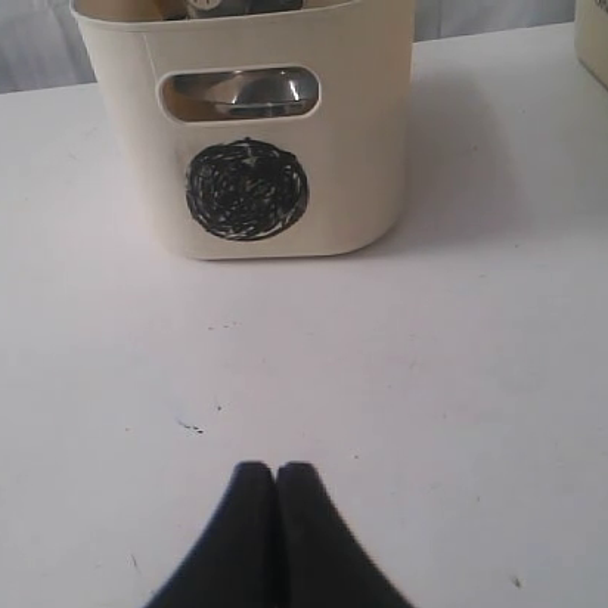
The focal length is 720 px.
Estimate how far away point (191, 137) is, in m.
0.372
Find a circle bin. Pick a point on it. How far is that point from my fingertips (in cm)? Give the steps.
Where the fingertips would meet: pixel (274, 515), depth ≈ 12.0 cm
Circle bin: pixel (258, 121), depth ≈ 36.1 cm
Forward = object depth − fingertip depth = 36.1 − 12.0 = 24.1 cm
Right of the fingertips ≈ -0.4 cm
Down from the fingertips ≈ -13.1 cm
Distance = √(forward² + right² + down²) = √(24.1² + (-0.4)² + (-13.1)²) = 27.4 cm
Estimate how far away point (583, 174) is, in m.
0.465
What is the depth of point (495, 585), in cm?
25.6
